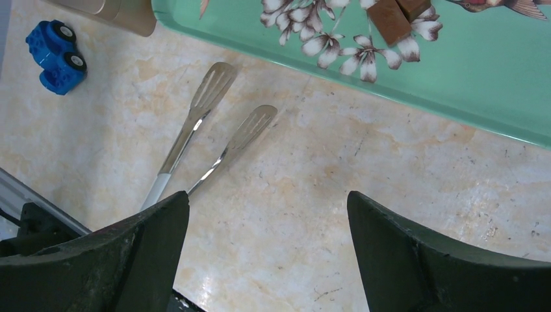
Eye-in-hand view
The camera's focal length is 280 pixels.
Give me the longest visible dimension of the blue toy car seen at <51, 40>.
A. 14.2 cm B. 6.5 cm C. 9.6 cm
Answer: C
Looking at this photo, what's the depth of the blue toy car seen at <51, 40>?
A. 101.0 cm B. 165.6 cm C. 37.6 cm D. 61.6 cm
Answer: C
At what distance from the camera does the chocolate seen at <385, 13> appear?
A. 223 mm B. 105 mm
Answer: A
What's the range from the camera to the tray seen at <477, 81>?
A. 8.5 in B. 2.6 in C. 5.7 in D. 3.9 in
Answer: A
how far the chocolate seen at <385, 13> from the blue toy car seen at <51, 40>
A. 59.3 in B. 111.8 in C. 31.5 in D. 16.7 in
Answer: D
